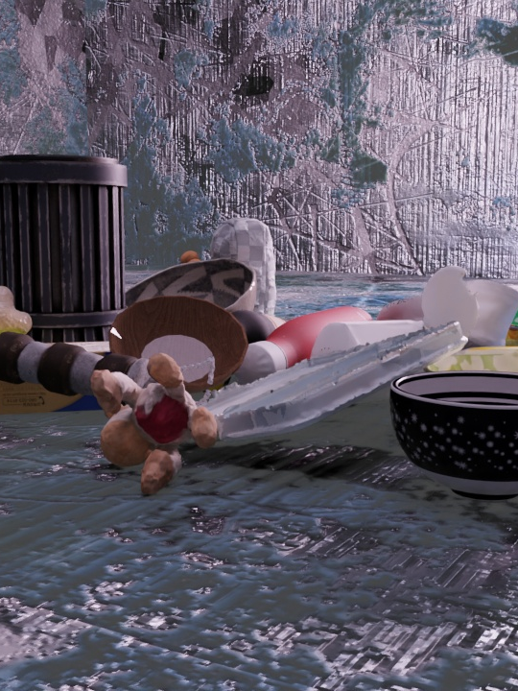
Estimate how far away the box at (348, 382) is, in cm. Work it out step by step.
Edge pixels: (217, 423), (465, 342)
True span parallel to the image plane ≈ 19.7 cm
Apparent span = sqrt((465 - 217)^2 + (423 - 342)^2) = 261 px
Focal length ≈ 880 px
Depth = focal length * true span / apparent span = 880 * 19.7 / 261 = 66.4 cm
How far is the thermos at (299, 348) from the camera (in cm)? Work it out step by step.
Edge pixels: (233, 382), (369, 314)
True span parallel to the image plane ≈ 15.4 cm
Apparent span = sqrt((369 - 233)^2 + (382 - 314)^2) = 152 px
Depth = focal length * true span / apparent span = 880 * 15.4 / 152 = 89.2 cm
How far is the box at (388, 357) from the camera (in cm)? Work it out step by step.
Edge pixels: (295, 365), (499, 286)
True span parallel to the image plane ≈ 19.8 cm
Apparent span = sqrt((499 - 295)^2 + (365 - 286)^2) = 219 px
Depth = focal length * true span / apparent span = 880 * 19.8 / 219 = 79.6 cm
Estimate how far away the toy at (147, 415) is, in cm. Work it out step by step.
Edge pixels: (92, 373), (170, 481)
True span parallel to the image plane ≈ 8.8 cm
Apparent span = sqrt((170 - 92)^2 + (481 - 373)^2) = 133 px
Depth = focal length * true span / apparent span = 880 * 8.8 / 133 = 58.2 cm
